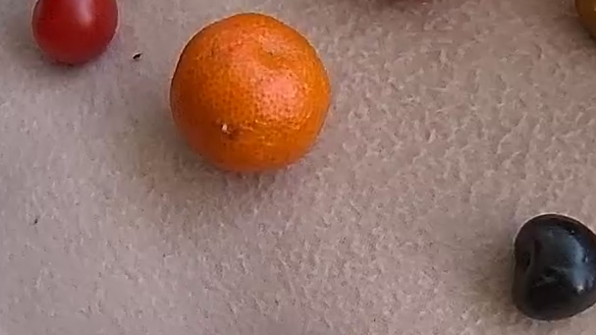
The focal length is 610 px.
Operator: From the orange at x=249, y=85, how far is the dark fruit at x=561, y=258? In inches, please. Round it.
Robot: about 3 in
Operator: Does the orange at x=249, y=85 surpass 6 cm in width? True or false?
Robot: false
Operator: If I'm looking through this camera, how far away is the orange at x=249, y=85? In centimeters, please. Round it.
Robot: about 12 cm
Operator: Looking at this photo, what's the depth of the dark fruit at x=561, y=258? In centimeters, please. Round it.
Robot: about 13 cm
